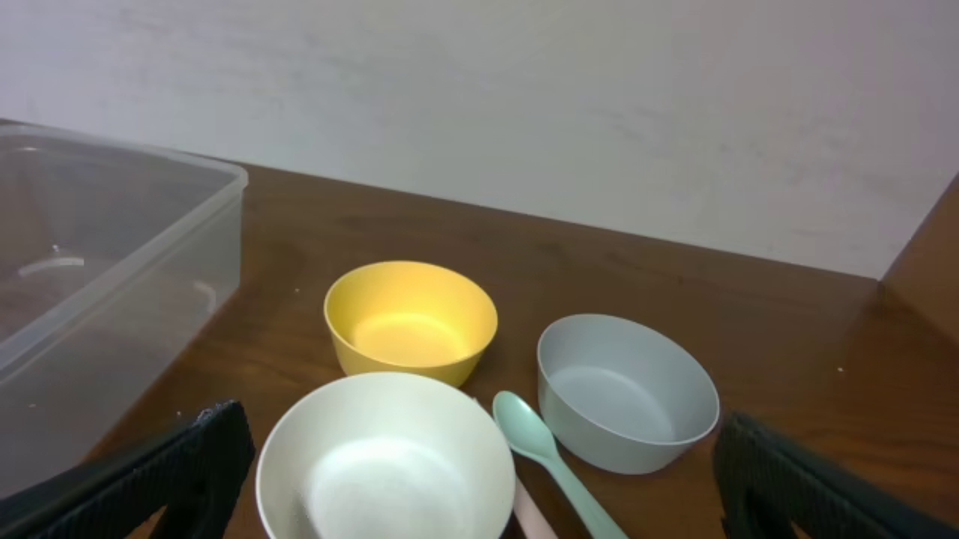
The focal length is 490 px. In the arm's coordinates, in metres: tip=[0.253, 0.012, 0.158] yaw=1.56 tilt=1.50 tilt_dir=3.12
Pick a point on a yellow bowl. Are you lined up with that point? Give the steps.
Yellow bowl: pixel (411, 315)
Spot straight below the gripper: below the picture
Error right in the picture ≈ -0.034 m
Error up in the picture ≈ 0.260 m
Picture right, in the arm's axes = (cos(yaw), sin(yaw)) = (cos(1.56), sin(1.56)) = (0.011, 1.000)
Picture up, in the arm's axes = (-sin(yaw), cos(yaw)) = (-1.000, 0.011)
Move = error right × picture right + error up × picture up = -0.034 × (0.011, 1.000) + 0.260 × (-1.000, 0.011) = (-0.260, -0.031) m
Target = tip + move = (0.253, 0.012) + (-0.260, -0.031) = (-0.007, -0.019) m
Distance to move = √((-0.260)² + (-0.031)²) = 0.262 m
Lined up (within 0.02 m)? 0.262 ≥ 0.02, so no
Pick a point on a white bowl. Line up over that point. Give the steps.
White bowl: pixel (627, 390)
Spot straight below the gripper: below the picture
Error right in the picture ≈ 0.138 m
Error up in the picture ≈ 0.214 m
Picture right, in the arm's axes = (cos(yaw), sin(yaw)) = (cos(1.56), sin(1.56)) = (0.011, 1.000)
Picture up, in the arm's axes = (-sin(yaw), cos(yaw)) = (-1.000, 0.011)
Move = error right × picture right + error up × picture up = 0.138 × (0.011, 1.000) + 0.214 × (-1.000, 0.011) = (-0.212, 0.140) m
Target = tip + move = (0.253, 0.012) + (-0.212, 0.140) = (0.041, 0.152) m
Distance to move = √((-0.212)² + 0.140²) = 0.254 m
Lined up before moving (within 0.02 m)? 0.254 ≥ 0.02, so no
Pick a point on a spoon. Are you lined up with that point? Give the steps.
Spoon: pixel (528, 433)
Spot straight below the gripper: below the picture
Error right in the picture ≈ 0.054 m
Error up in the picture ≈ 0.158 m
Picture right, in the arm's axes = (cos(yaw), sin(yaw)) = (cos(1.56), sin(1.56)) = (0.011, 1.000)
Picture up, in the arm's axes = (-sin(yaw), cos(yaw)) = (-1.000, 0.011)
Move = error right × picture right + error up × picture up = 0.054 × (0.011, 1.000) + 0.158 × (-1.000, 0.011) = (-0.157, 0.056) m
Target = tip + move = (0.253, 0.012) + (-0.157, 0.056) = (0.096, 0.068) m
Distance to move = √((-0.157)² + 0.056²) = 0.167 m
Lined up (within 0.02 m)? 0.167 ≥ 0.02, so no
